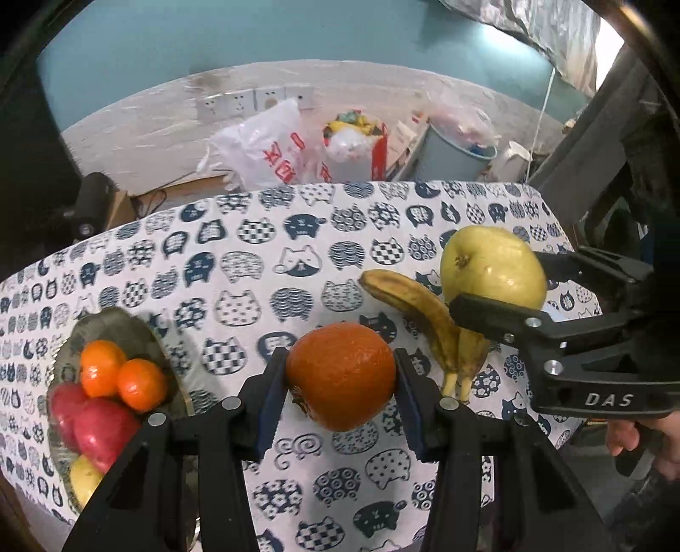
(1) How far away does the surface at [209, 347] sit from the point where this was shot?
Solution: 20.1 cm
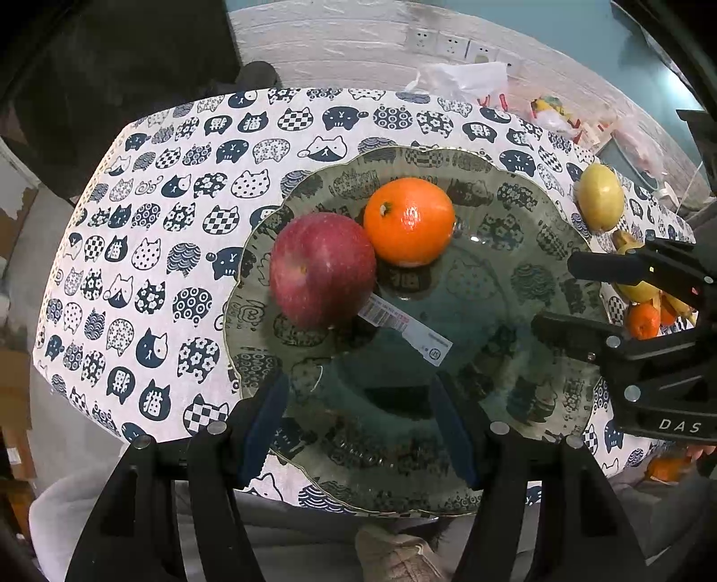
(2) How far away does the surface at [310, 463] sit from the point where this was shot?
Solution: 15.1 cm
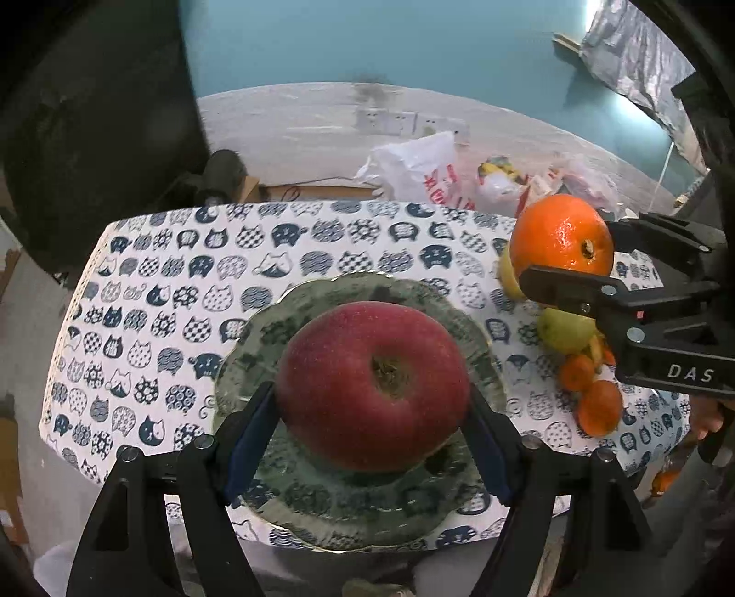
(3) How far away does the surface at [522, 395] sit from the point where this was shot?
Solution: 26.5 cm
